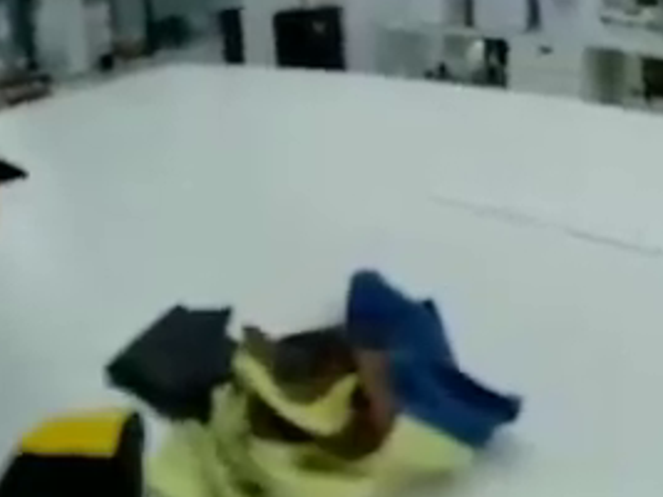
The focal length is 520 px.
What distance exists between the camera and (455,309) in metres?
0.424

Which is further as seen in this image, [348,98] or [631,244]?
[348,98]

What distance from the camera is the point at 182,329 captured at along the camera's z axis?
0.426 meters

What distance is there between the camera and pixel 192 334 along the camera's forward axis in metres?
0.416

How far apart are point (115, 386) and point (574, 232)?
468mm

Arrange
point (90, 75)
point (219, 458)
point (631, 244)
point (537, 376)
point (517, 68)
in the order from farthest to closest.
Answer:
1. point (90, 75)
2. point (517, 68)
3. point (631, 244)
4. point (537, 376)
5. point (219, 458)

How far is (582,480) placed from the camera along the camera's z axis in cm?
25.3

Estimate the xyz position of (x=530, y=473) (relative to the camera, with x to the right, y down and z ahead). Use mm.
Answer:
(109, 133, 266)

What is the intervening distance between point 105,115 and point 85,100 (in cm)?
34.1

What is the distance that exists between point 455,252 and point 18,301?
45.5 cm

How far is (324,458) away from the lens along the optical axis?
24.1cm

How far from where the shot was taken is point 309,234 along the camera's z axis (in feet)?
1.860

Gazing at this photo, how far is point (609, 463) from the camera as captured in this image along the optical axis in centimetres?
26.0

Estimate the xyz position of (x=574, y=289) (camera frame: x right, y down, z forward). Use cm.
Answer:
(21.3, 4.1, 42.5)

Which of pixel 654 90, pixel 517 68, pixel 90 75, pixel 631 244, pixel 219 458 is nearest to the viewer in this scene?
pixel 219 458

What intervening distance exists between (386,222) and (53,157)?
720 millimetres

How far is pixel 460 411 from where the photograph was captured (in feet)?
0.878

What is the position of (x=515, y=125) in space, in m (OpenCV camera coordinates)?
(0.332, -0.220, 0.883)

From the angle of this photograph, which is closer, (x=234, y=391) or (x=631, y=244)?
(x=234, y=391)

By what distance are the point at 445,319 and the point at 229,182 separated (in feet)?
1.382

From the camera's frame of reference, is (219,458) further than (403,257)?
No

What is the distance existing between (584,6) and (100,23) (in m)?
5.386

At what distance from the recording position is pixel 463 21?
2.553 m
